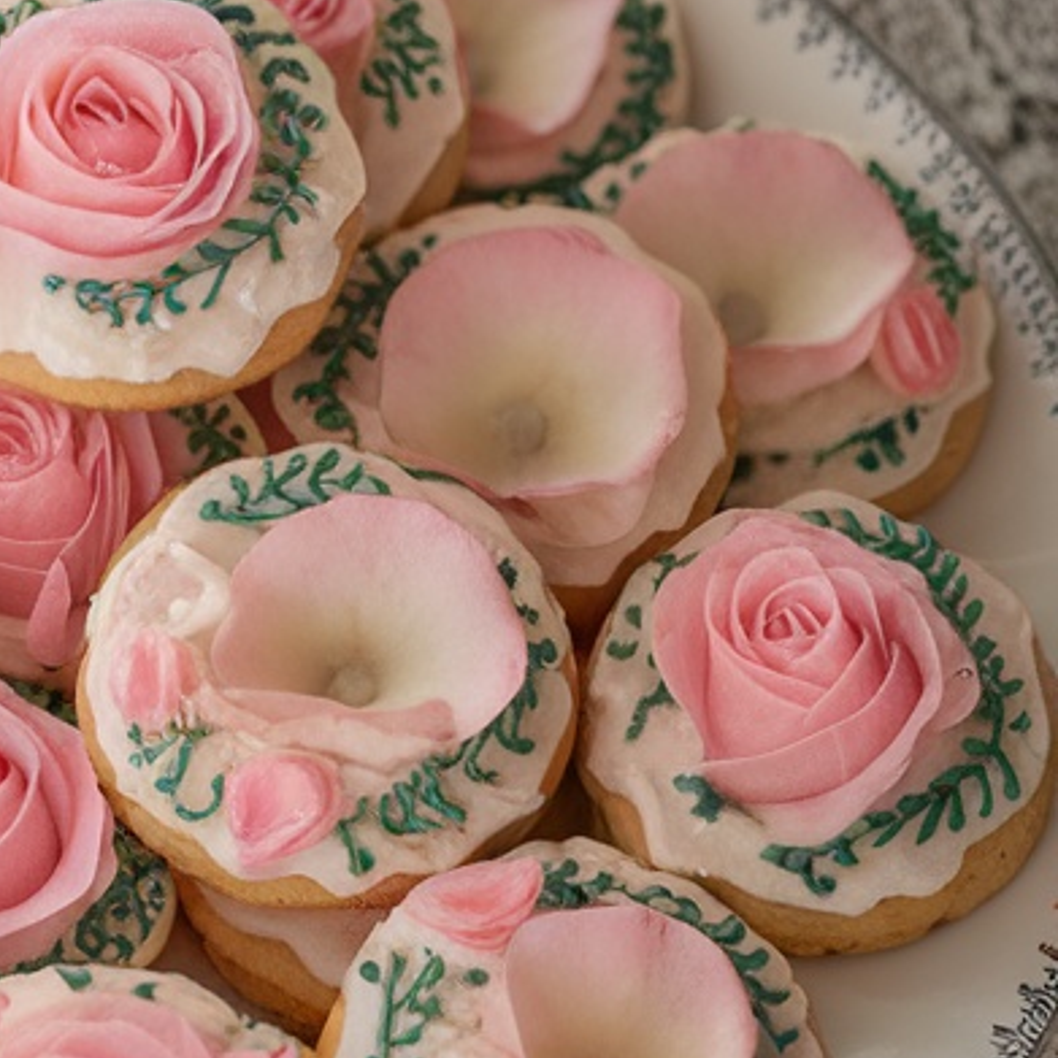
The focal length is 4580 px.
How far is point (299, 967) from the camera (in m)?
0.672
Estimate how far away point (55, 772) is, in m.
0.671
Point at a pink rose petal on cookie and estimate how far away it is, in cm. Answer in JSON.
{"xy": [366, 631], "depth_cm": 67.4}
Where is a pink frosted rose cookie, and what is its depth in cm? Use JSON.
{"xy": [115, 182], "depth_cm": 66.1}
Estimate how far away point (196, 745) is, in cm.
65.8
